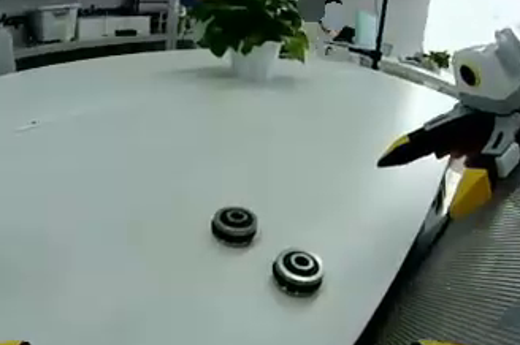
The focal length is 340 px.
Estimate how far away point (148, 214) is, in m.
0.34
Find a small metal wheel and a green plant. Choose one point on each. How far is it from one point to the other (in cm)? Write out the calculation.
Small metal wheel: at (295, 268), depth ≈ 26.5 cm
Green plant: at (246, 18), depth ≈ 83.8 cm
Gap in the image plane ≈ 54.8 cm
Depth gap = 83.8 − 26.5 = 57.3 cm
Straight-line distance = √(gap in the image plane² + depth gap²) = √(54.8² + 57.3²) = 79.3 cm
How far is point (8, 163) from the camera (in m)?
0.39
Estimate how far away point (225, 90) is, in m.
0.82
